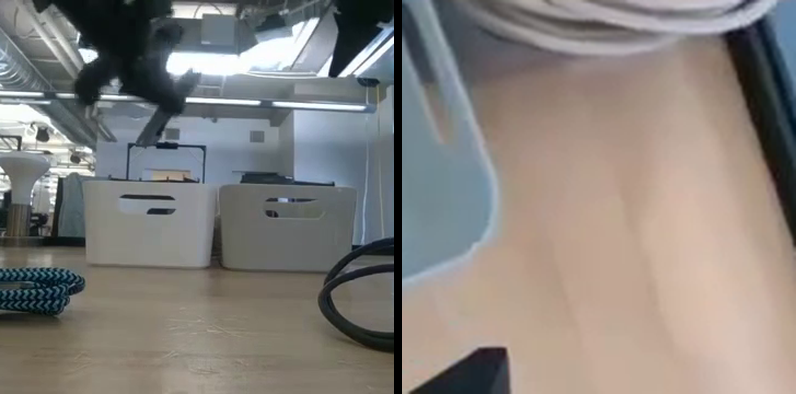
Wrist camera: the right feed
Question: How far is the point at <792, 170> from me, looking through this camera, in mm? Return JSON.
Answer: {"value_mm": 455}

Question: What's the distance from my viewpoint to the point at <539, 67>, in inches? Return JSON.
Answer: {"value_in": 16}

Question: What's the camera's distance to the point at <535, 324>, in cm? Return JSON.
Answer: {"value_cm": 37}

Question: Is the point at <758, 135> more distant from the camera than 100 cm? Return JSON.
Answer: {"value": false}

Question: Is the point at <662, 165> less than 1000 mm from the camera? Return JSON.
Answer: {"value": true}

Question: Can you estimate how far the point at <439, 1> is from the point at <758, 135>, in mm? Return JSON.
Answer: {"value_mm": 198}

